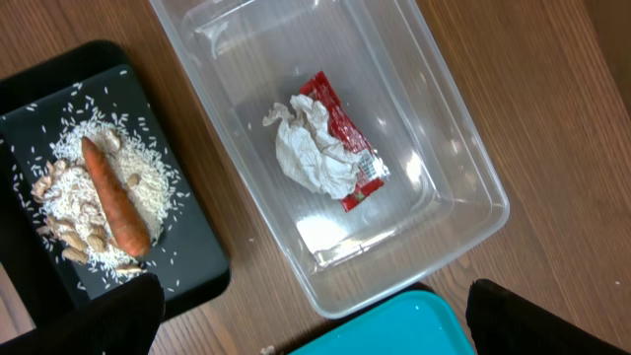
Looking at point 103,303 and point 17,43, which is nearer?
point 103,303

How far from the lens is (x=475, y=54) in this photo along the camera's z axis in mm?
373

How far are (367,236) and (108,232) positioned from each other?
27.7 centimetres

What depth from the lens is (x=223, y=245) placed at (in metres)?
0.35

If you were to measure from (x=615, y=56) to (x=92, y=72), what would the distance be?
594 millimetres

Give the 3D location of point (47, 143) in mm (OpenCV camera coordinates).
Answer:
(-280, -36, 329)

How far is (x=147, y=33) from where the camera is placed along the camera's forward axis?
340 millimetres

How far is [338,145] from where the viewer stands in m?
0.29

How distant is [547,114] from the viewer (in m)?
0.38

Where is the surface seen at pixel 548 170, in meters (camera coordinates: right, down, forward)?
(0.281, -0.010, 0.384)

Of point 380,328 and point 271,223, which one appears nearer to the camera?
point 271,223

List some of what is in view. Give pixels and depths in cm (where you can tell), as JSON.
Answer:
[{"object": "black tray", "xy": [187, 246], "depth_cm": 34.6}, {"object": "red wrapper", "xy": [341, 122], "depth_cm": 29.5}, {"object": "crumpled tissue", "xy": [311, 148], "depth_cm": 29.1}, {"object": "carrot stick", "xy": [112, 206], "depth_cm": 31.1}, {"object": "clear tub", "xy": [473, 169]}]

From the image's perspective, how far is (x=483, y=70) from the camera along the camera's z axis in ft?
1.23

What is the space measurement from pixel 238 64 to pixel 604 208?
472 mm

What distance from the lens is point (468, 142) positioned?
0.892 ft

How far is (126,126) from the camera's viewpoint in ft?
1.10

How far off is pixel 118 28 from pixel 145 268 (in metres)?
0.26

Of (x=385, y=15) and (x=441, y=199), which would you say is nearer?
(x=385, y=15)
